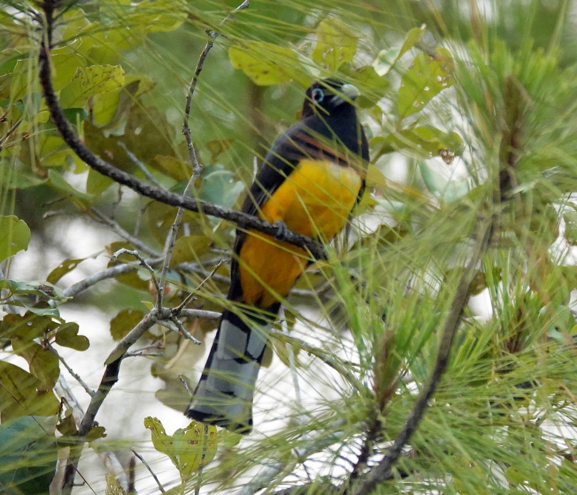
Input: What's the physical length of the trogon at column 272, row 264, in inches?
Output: about 12 inches
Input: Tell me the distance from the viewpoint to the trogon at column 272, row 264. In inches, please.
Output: about 39 inches
